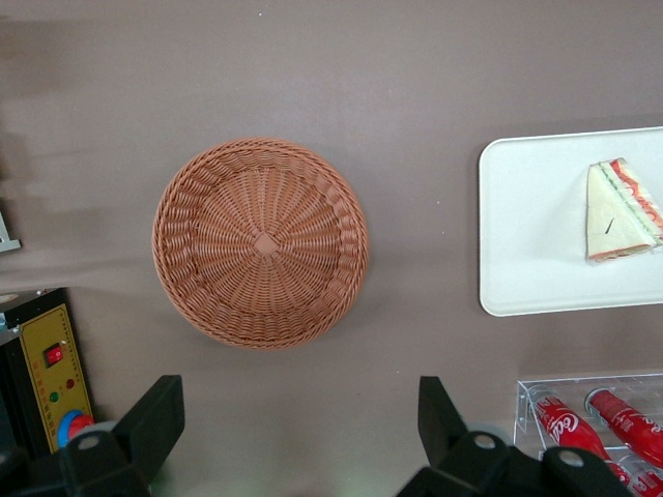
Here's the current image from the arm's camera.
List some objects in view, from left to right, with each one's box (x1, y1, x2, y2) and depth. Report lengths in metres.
round wicker basket: [152, 138, 368, 349], 0.585 m
white rectangular tray: [479, 126, 663, 316], 0.586 m
clear plastic bin: [514, 374, 663, 461], 0.650 m
red soda bottle: [528, 385, 629, 485], 0.550 m
red soda bottle: [585, 388, 663, 468], 0.550 m
sandwich: [586, 158, 663, 263], 0.525 m

